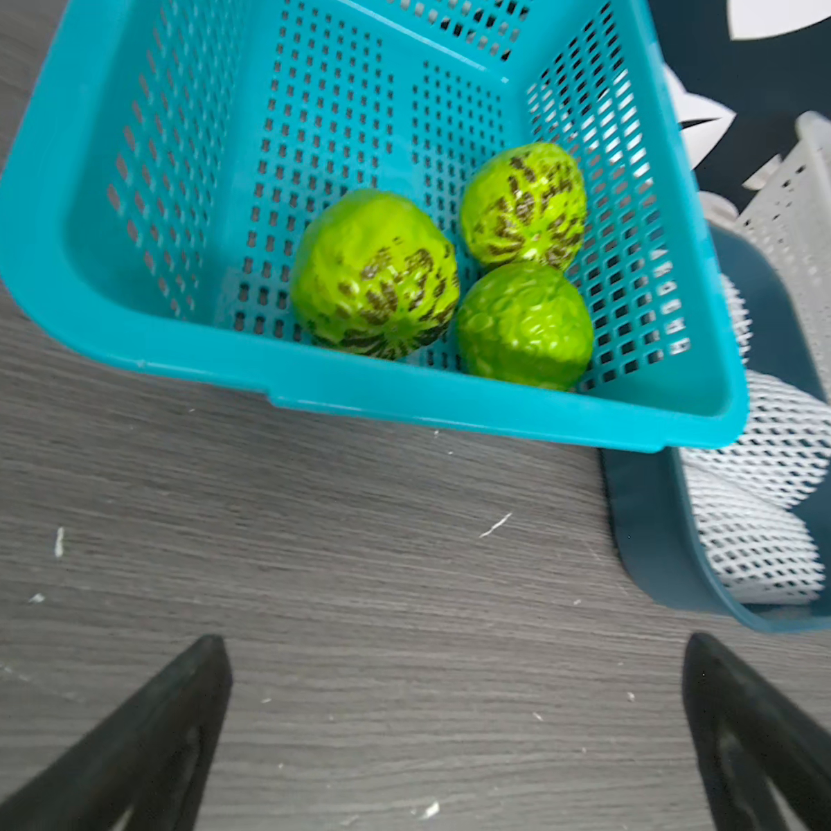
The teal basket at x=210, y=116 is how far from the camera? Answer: It's 0.213 metres away.
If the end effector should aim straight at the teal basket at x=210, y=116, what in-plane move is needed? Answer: 0.108 metres to the left and 0.101 metres up in the gripper's frame.
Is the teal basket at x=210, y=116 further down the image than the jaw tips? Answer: No.
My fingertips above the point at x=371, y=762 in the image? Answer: Yes.
